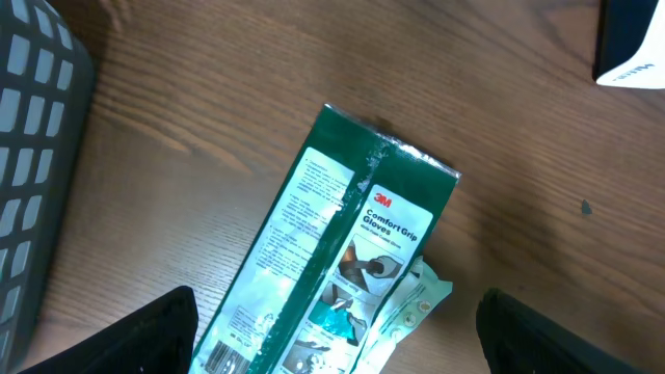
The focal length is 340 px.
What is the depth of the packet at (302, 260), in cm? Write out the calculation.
Actual span ≈ 12.9 cm
Opposite edges: (257, 236), (384, 303)
Span in the image = sqrt((384 - 257)^2 + (303 - 236)^2) = 144 px
Distance = focal length * actual span / span in the image = 340 * 12.9 / 144 = 30.5 cm
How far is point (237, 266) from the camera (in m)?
0.318
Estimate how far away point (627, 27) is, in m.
0.299
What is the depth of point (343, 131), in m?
0.309
